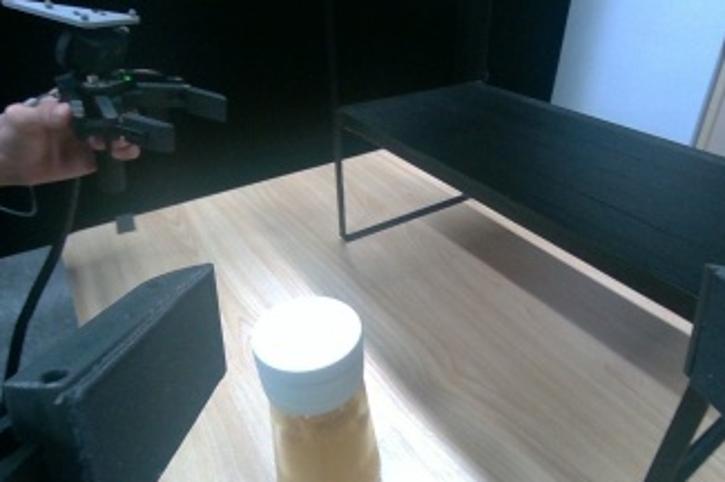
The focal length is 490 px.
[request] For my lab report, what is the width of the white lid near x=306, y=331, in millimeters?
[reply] 63 mm
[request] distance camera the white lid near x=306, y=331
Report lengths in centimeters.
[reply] 29.4 cm
